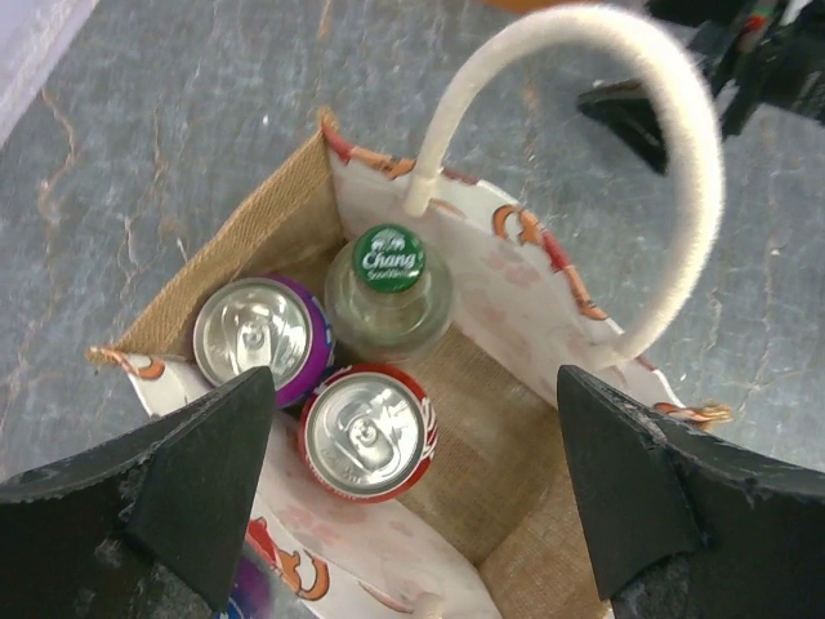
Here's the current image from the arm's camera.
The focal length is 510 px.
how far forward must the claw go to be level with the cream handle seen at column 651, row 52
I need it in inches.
1.4 in.
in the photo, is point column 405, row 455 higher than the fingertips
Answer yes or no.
No.
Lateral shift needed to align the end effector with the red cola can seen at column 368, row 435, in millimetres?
21 mm to the left.
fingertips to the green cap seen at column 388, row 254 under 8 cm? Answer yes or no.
Yes.
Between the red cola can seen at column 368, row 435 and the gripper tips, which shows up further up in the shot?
The gripper tips.
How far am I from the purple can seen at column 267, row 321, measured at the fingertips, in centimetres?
10.6 cm.
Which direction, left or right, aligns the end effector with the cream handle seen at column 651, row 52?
Right.
